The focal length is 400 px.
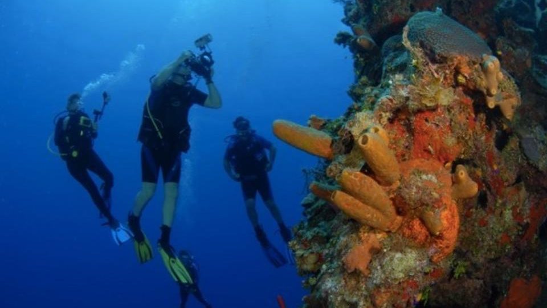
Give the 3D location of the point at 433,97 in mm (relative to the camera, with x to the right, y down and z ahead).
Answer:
(1071, -376, 2666)

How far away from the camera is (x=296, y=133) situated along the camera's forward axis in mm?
2891

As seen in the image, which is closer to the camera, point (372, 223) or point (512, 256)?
point (372, 223)

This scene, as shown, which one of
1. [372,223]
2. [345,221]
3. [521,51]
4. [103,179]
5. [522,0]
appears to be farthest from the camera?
[103,179]

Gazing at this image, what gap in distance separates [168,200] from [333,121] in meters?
4.96

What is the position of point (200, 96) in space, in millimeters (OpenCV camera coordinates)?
(-1514, -1196, 8227)

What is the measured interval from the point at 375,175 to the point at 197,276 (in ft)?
30.9

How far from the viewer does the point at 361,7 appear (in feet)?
17.7

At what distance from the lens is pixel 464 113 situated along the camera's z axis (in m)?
2.90

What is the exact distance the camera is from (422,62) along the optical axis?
2861 mm

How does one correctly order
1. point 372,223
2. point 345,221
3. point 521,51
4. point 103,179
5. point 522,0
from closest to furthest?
point 372,223 < point 345,221 < point 521,51 < point 522,0 < point 103,179

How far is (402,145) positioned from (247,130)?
8.25 meters

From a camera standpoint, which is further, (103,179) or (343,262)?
(103,179)

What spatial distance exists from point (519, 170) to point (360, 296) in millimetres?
2054

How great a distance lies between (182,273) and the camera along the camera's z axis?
7570 millimetres

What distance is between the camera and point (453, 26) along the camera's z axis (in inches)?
131

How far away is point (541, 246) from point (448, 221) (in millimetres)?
1867

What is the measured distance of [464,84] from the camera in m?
2.91

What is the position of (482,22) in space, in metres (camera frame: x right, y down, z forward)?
(2.52, -1.59, 4.81)

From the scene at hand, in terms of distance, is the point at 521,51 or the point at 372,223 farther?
the point at 521,51

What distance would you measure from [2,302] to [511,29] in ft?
247

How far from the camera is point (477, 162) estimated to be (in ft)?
10.2

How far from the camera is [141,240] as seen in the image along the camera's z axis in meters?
8.10
